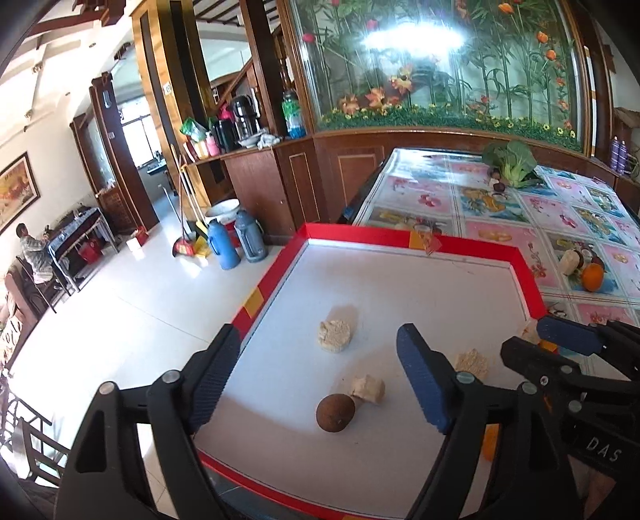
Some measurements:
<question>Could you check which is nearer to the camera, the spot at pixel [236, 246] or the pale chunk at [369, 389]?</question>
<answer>the pale chunk at [369, 389]</answer>
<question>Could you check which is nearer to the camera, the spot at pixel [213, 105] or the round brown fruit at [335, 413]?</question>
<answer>the round brown fruit at [335, 413]</answer>
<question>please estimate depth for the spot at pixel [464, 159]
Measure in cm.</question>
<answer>around 49.3 centimeters</answer>
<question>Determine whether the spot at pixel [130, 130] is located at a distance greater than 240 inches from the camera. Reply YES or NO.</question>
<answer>NO</answer>
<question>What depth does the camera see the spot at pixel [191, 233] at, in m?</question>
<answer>around 1.930 meters</answer>
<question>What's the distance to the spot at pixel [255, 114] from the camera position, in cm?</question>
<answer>around 140.4 centimeters</answer>
